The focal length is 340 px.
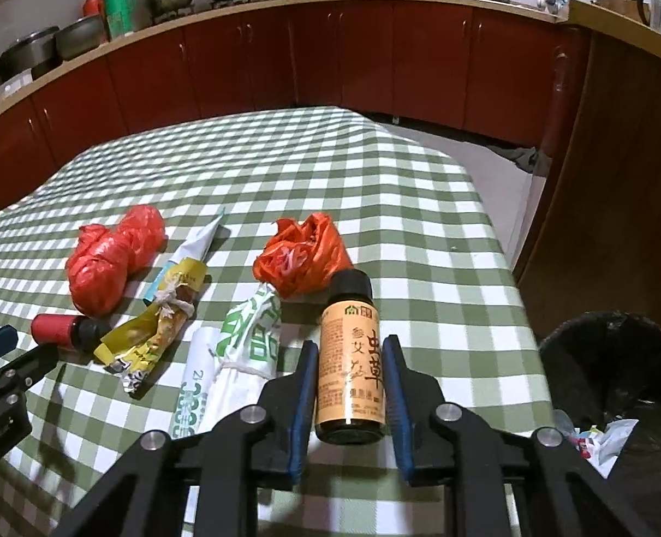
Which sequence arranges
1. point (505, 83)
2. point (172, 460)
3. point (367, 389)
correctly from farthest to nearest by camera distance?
1. point (505, 83)
2. point (367, 389)
3. point (172, 460)

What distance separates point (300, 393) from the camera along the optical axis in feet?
0.299

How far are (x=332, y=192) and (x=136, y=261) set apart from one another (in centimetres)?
15.5

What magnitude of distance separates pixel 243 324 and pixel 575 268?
0.649 m

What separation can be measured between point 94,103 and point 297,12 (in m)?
1.204

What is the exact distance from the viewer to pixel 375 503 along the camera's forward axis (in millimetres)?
105

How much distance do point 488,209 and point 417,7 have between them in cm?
101.4

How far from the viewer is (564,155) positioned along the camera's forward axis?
42.5 centimetres

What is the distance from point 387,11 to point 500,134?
2.746 feet

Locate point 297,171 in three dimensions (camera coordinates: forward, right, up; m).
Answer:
(0.285, -0.030, 0.085)

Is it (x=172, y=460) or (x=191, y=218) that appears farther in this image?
(x=191, y=218)

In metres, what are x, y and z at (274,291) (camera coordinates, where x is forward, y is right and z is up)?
(0.151, -0.025, -0.011)

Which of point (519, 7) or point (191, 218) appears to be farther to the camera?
point (519, 7)

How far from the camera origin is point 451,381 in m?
0.139

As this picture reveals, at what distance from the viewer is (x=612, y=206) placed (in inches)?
16.19

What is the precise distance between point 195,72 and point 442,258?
1.537 meters

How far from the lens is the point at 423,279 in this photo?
7.08 inches

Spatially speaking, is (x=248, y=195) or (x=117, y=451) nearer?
(x=117, y=451)

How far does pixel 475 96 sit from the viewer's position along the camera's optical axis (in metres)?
1.352

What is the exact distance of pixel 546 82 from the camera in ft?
3.623

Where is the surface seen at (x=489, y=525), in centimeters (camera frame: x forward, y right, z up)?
(4.2, 2.8, -4.6)

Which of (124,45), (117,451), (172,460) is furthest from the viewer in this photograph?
(124,45)

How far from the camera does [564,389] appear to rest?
0.229m
